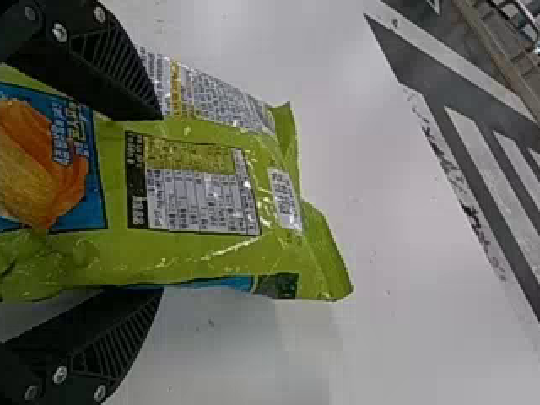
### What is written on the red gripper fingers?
The gripper fingers are black, not red, and no writing can be made out on them.

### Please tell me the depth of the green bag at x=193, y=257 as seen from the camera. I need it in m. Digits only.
0.169

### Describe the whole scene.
A black two-fingered gripper is positioned around a shiny green snack bag printed with a nutrition table and a picture of chips. The bag is over a plain white surface. Dark and white stripes run along the right side, with some blurry objects in the upper right corner.

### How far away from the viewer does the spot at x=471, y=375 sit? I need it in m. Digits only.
0.308

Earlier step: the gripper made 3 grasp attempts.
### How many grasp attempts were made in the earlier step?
The gripper made 3 grasp attempts.

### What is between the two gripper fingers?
A green snack bag

